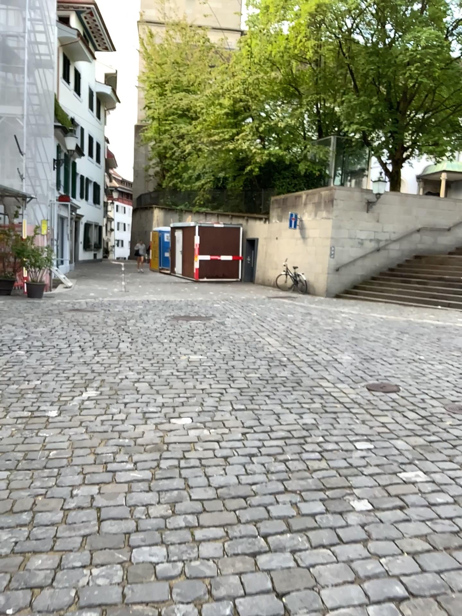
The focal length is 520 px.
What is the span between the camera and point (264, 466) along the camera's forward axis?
3.06 metres

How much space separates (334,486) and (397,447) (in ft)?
2.51

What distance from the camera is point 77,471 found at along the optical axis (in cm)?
295

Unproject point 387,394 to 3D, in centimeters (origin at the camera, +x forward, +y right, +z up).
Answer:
(461, 139, -79)

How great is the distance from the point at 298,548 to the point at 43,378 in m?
3.33

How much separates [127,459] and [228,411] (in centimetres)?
113

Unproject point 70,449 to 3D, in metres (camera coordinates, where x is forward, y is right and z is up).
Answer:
(3.24, -1.02, -0.90)

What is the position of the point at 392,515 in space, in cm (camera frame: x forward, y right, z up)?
(252, 78, -102)

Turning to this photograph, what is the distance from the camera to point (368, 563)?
2150mm

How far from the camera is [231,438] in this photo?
3512mm

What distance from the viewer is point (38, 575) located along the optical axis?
6.74ft

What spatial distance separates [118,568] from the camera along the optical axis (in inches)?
82.9

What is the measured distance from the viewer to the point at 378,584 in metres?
2.02

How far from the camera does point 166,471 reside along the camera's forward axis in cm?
297

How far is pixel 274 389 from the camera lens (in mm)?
4707

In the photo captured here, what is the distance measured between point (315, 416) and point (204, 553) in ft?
6.40
